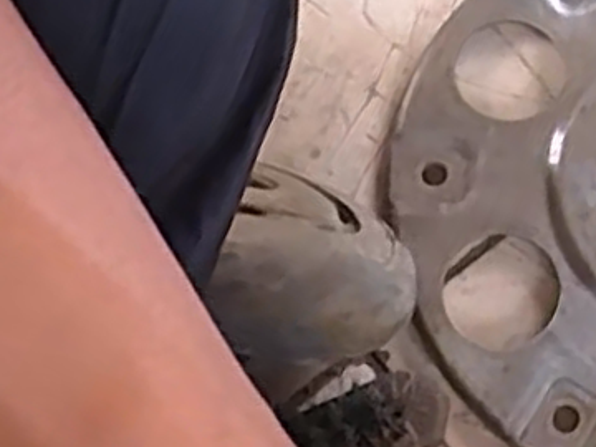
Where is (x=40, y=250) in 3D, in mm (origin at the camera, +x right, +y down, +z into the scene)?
(-53, 6, 232)

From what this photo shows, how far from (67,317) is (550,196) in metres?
0.248

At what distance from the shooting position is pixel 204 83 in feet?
0.953

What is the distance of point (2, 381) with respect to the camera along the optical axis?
22.9 centimetres

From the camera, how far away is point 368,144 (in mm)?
456

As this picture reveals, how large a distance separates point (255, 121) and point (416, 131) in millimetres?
152

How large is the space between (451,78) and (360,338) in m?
0.146

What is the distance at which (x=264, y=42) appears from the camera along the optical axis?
0.302m

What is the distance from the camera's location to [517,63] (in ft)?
1.482

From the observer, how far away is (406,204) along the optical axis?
17.23 inches

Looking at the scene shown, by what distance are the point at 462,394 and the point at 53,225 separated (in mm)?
224

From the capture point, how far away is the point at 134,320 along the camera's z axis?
0.236 meters

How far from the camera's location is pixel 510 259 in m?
0.427

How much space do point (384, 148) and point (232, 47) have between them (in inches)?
6.63

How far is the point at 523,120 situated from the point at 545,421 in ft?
0.427

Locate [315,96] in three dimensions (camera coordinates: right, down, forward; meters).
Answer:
(0.009, -0.057, 0.466)

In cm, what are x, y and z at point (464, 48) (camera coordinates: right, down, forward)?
(7.5, -7.9, 45.8)

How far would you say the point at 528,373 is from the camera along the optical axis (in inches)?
15.93
